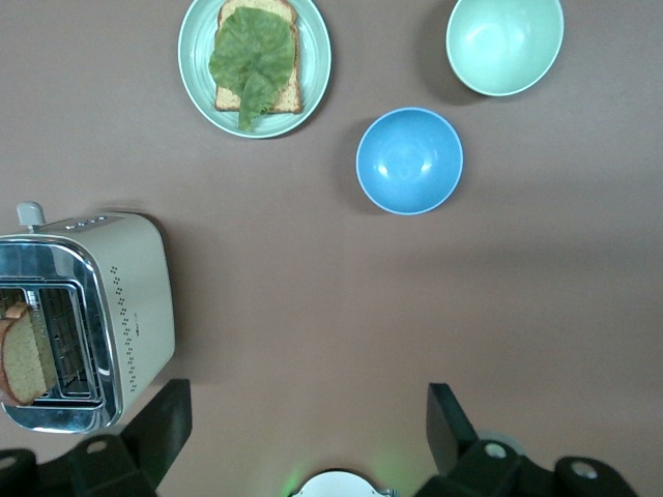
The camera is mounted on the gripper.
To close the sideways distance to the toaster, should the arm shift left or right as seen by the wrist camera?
Left.
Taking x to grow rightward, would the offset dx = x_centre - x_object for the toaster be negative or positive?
Positive.
